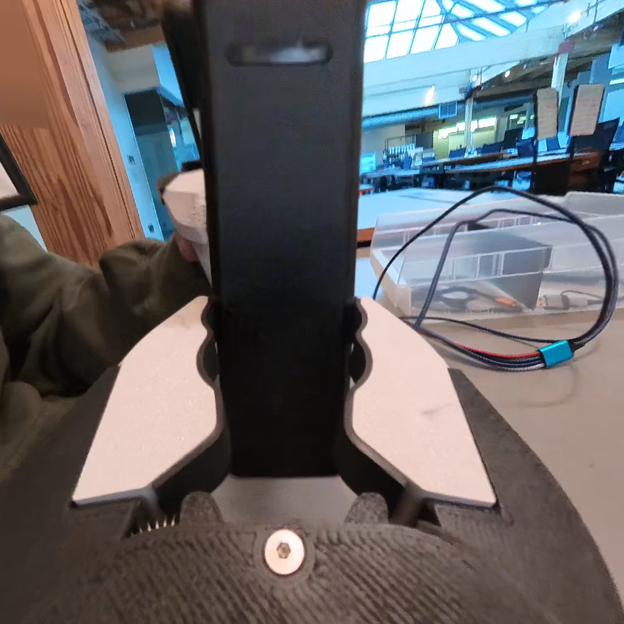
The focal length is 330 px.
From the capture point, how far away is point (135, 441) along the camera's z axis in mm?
67

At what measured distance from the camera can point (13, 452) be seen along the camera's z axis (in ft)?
0.653

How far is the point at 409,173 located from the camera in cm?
512.3

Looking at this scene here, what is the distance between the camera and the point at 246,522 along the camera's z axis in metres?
0.180

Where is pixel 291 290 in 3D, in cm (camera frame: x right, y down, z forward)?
(-0.8, -0.8, 11.7)

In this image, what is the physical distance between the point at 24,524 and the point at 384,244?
0.559 metres

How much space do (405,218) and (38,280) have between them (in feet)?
1.625

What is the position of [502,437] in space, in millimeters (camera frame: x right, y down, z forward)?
(41, 27, 76)

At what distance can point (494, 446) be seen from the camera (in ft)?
0.240

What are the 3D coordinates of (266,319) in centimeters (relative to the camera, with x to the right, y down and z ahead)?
(-1.7, 0.3, 11.9)

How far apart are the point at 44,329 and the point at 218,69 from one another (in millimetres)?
319

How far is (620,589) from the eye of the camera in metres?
0.146

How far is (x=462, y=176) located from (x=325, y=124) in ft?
13.331

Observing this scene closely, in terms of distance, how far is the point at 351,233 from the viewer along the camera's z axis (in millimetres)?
115

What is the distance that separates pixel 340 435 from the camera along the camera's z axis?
80 mm

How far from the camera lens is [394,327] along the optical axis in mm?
110

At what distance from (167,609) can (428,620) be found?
0.034m
